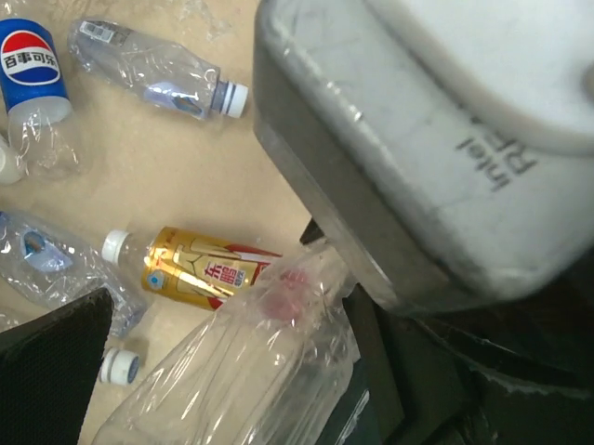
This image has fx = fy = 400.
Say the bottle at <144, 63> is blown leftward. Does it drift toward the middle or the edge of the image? The edge.
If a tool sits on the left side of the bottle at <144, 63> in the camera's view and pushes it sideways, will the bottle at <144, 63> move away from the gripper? No.
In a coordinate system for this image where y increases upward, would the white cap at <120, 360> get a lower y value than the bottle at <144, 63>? Yes.
